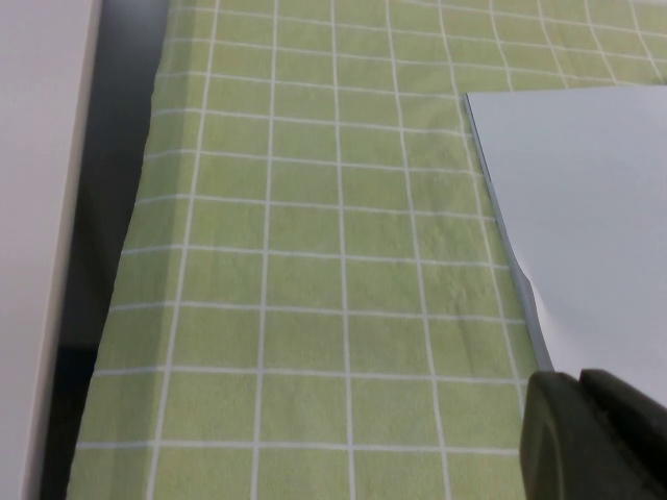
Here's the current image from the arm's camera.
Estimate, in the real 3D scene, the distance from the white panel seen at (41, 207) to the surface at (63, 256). 3.7 centimeters.
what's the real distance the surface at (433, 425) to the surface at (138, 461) 15.2 centimeters.
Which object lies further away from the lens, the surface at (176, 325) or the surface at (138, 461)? The surface at (176, 325).
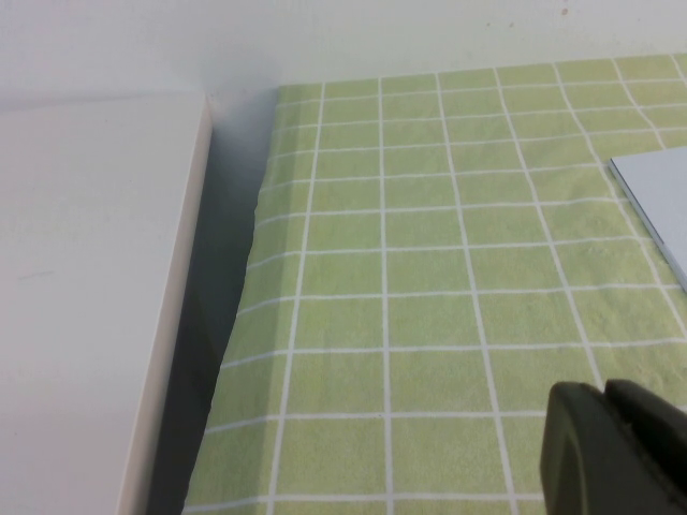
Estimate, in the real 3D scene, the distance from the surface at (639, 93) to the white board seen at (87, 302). 43.3 centimeters.
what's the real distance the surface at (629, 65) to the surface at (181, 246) 39.9 centimeters.
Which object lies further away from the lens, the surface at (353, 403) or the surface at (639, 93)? The surface at (639, 93).
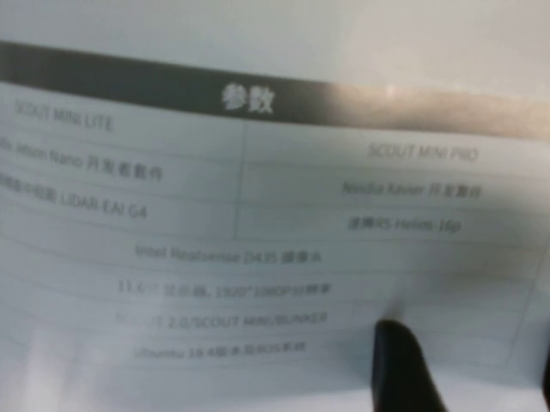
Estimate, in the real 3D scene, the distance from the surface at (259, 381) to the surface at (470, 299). 5.1 centimeters.
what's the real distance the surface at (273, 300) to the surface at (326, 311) 1.2 centimeters.
